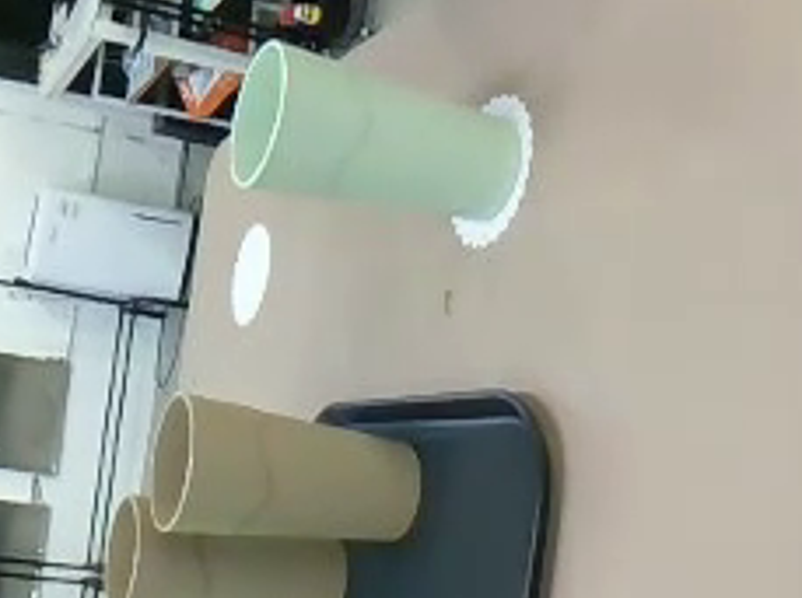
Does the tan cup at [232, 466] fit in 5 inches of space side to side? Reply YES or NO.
YES.
